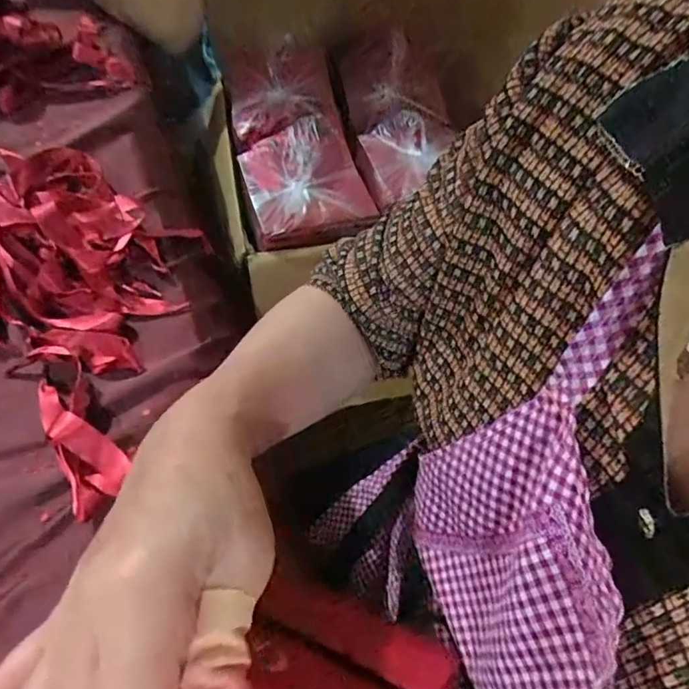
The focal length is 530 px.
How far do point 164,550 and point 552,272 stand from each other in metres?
0.178

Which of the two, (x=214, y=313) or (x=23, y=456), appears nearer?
(x=23, y=456)

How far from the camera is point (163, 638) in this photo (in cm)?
15.4

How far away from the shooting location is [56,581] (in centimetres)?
32.9

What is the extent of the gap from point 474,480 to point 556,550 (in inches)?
2.35

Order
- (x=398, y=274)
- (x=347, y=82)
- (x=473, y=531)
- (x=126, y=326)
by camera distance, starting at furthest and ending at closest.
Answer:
(x=347, y=82), (x=126, y=326), (x=398, y=274), (x=473, y=531)

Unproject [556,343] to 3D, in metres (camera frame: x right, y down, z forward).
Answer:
(0.091, 0.000, 0.228)

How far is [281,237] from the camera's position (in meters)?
0.595

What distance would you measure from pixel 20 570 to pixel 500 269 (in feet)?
1.106

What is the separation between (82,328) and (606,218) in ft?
1.250

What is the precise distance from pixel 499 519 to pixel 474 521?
19 millimetres

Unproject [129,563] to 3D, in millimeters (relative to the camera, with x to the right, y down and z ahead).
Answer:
(-65, 66, 161)

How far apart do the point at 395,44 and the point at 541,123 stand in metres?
0.594

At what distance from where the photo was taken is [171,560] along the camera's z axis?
164 mm

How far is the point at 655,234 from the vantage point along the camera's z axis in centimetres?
18.1

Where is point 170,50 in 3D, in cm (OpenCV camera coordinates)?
(-29.0, -48.9, 87.3)

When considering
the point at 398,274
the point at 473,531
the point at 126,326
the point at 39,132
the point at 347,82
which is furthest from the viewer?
the point at 347,82

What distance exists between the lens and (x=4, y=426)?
15.13 inches

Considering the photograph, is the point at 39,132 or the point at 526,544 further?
the point at 39,132

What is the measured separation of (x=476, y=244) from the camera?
0.266 m

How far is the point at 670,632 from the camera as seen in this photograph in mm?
190

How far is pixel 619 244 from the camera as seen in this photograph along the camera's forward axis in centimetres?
19.3
